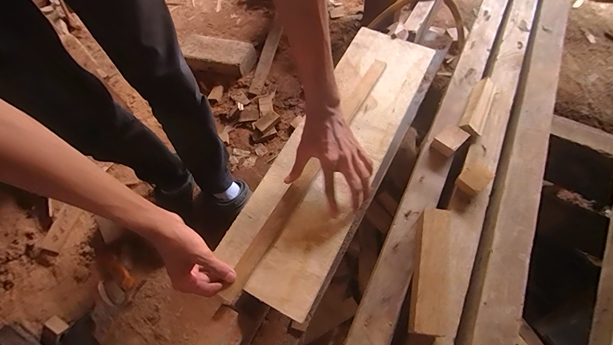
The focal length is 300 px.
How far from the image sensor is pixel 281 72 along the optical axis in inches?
49.63

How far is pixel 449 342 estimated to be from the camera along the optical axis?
0.406 m

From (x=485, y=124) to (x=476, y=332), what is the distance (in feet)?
1.143

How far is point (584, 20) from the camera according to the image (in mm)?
1300

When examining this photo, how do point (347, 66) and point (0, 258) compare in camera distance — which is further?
point (0, 258)

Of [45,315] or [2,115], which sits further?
[45,315]

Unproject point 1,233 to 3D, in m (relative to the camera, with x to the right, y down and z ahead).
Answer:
(-0.955, 0.192, 0.956)

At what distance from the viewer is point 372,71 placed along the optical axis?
624mm

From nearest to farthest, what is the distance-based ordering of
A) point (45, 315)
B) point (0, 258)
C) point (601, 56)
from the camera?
point (45, 315) < point (0, 258) < point (601, 56)

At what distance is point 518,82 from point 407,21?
271 millimetres

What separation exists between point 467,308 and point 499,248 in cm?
10.4

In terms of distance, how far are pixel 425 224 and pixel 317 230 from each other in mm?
161

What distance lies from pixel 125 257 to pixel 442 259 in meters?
0.840

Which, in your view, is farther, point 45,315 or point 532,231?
point 45,315

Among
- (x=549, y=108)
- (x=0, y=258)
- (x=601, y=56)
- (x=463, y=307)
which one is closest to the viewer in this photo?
(x=463, y=307)

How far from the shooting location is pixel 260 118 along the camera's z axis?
111.7cm

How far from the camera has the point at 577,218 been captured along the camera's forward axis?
84.6cm

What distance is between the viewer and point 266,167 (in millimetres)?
1051

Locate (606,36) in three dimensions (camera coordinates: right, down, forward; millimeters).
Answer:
(1224, -556, 1245)

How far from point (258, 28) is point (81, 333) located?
4.249ft

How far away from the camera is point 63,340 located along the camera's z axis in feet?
2.630

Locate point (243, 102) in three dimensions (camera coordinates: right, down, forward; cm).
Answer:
(-24.0, -26.6, 116.6)

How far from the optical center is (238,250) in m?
0.472
